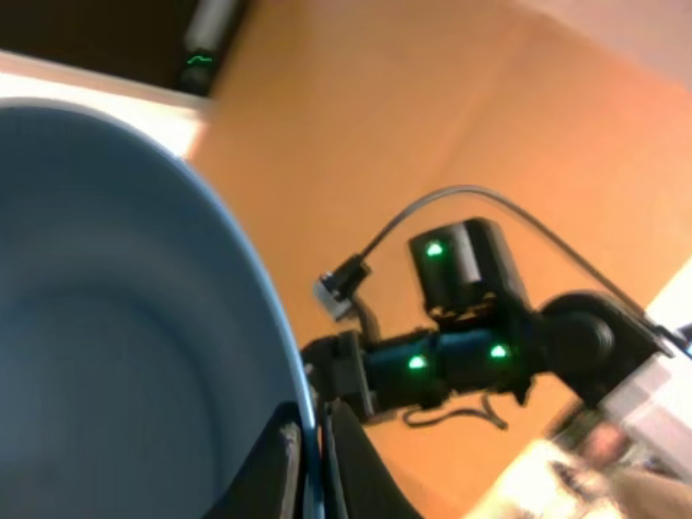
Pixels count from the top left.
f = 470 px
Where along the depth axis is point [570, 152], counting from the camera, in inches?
28.8
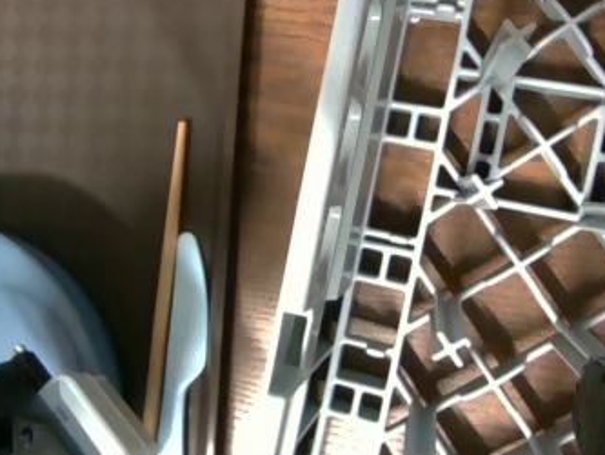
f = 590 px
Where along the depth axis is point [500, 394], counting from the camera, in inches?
10.4
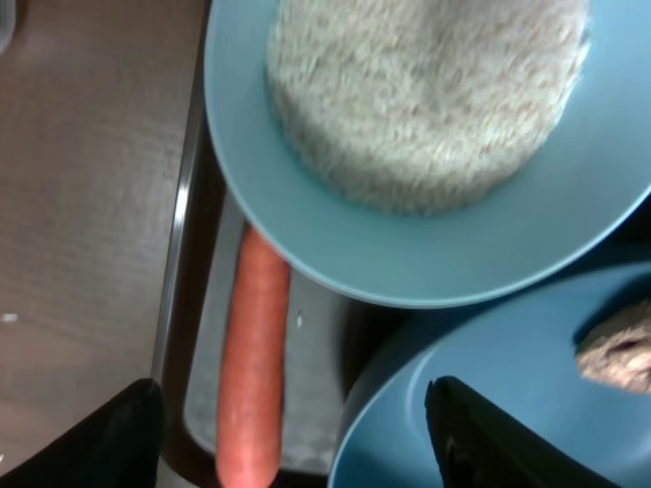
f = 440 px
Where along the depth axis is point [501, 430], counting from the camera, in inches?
2.8
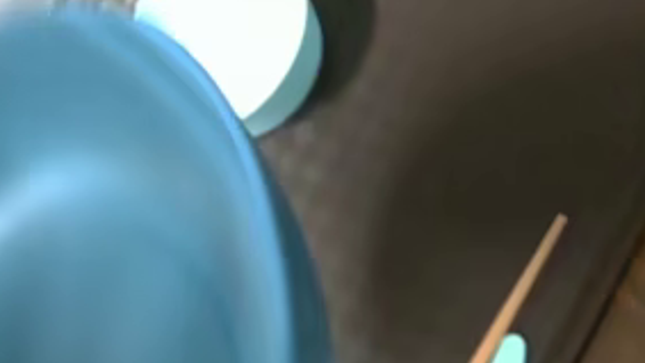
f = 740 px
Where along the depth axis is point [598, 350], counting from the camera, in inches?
12.9
